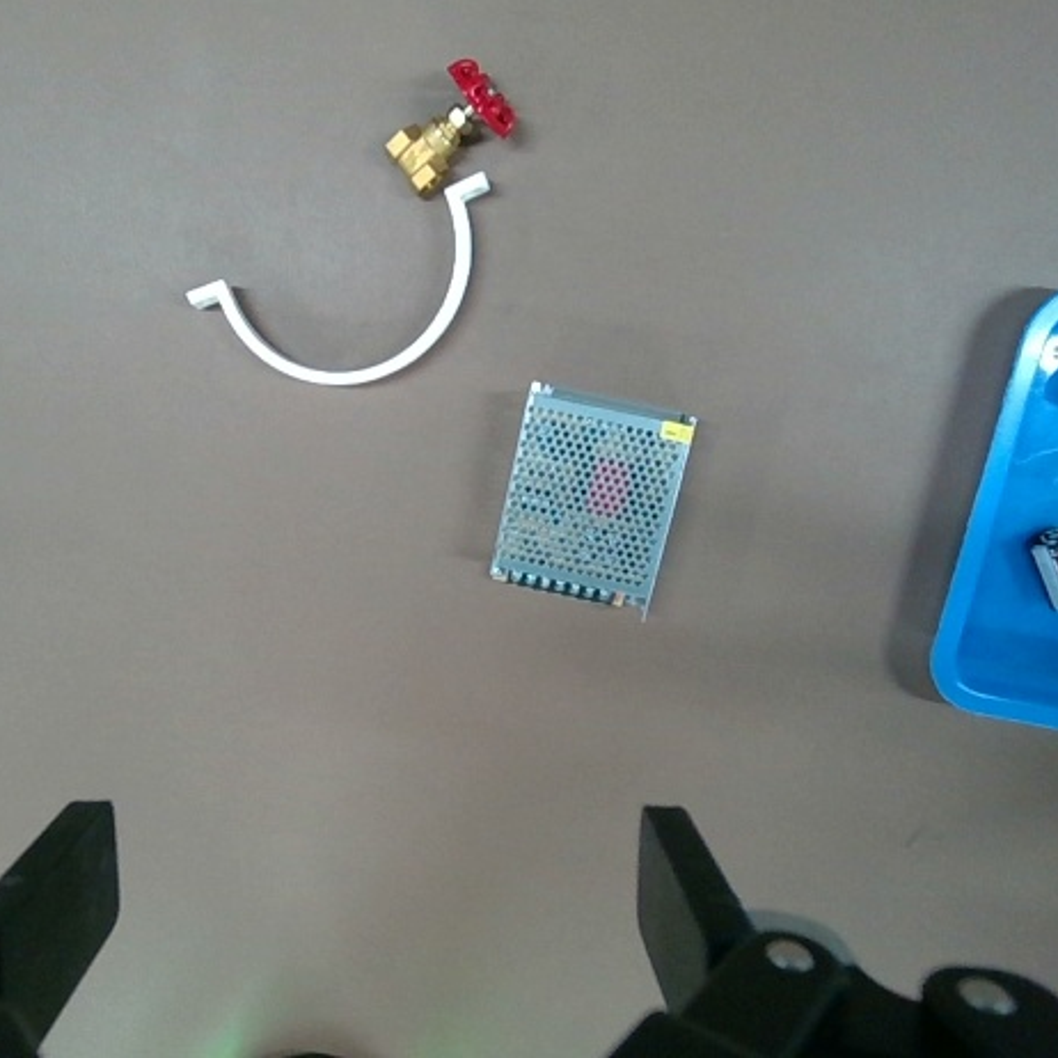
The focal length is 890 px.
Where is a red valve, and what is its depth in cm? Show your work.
Location: (488, 106)
Opposite edges: (457, 63), (509, 130)
Apparent span = √((509 − 457)² + (130 − 63)²) = 85 px
Real span ≈ 4.7 cm
Distance from the camera = focal length × real span ÷ apparent span = 890 × 4.7 ÷ 85 = 49.2 cm
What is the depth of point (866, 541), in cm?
56.6
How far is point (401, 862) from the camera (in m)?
0.635
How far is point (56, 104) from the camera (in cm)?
55.9
